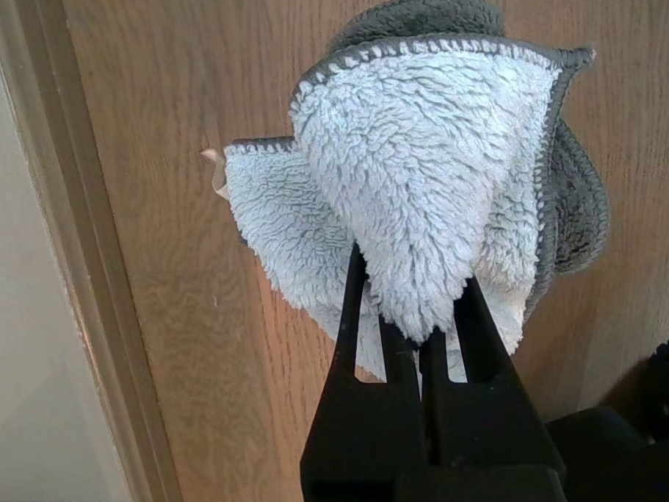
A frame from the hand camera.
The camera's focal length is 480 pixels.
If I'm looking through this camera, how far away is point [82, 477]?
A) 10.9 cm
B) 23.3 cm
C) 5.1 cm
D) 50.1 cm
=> D)
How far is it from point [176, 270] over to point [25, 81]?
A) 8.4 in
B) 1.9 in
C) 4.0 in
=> A)
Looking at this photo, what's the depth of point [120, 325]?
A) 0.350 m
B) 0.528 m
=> B)
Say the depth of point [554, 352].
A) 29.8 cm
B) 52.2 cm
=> B)
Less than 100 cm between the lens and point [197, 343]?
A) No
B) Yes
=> B)
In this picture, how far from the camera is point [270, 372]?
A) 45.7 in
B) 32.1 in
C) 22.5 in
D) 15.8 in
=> C)
